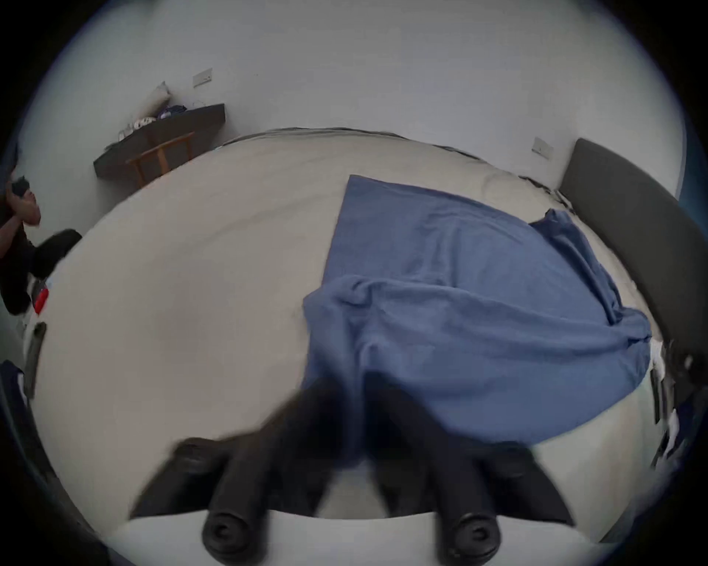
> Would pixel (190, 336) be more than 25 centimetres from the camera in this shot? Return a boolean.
False
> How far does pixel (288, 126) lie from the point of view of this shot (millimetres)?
972
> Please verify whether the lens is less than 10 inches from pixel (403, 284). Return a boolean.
True
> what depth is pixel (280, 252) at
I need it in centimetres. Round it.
20
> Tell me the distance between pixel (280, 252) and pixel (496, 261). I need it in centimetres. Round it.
25
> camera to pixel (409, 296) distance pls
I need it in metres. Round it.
0.16
